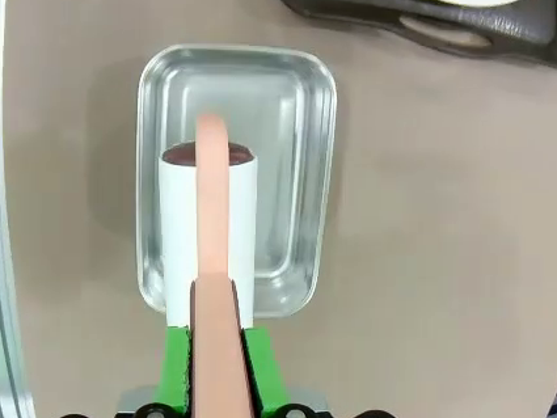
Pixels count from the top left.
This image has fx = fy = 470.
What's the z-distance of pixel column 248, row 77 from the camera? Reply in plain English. Pixel column 248, row 77 lies at roughly 12.5 in from the camera.
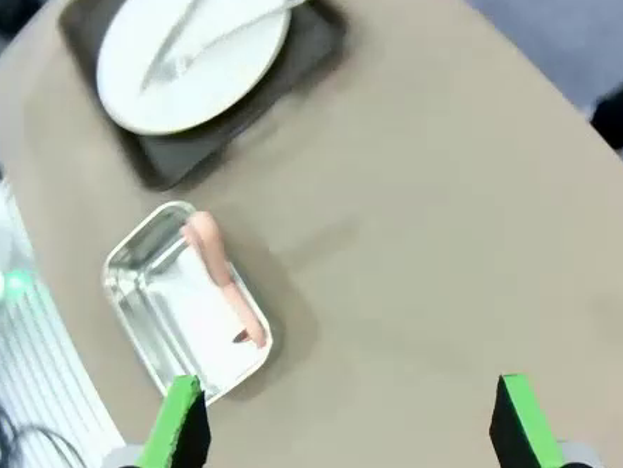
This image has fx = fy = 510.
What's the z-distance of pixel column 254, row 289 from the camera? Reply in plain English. Pixel column 254, row 289 lies at roughly 20.1 in from the camera.
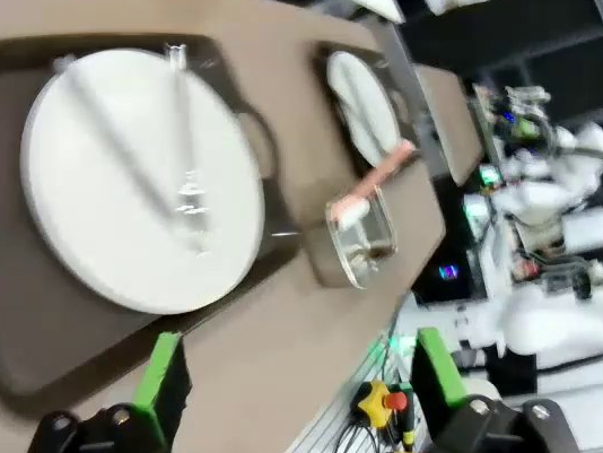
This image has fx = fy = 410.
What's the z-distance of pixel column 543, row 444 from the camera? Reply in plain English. Pixel column 543, row 444 lies at roughly 3.5 in from the camera.
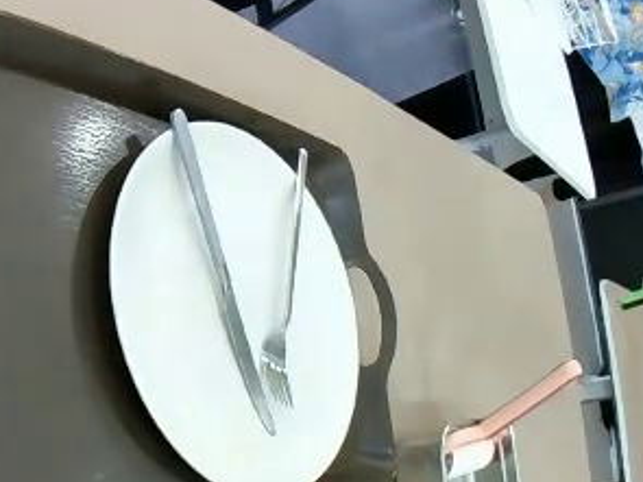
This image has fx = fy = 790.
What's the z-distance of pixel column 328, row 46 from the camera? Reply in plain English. Pixel column 328, row 46 lies at roughly 102.9 in from the camera.
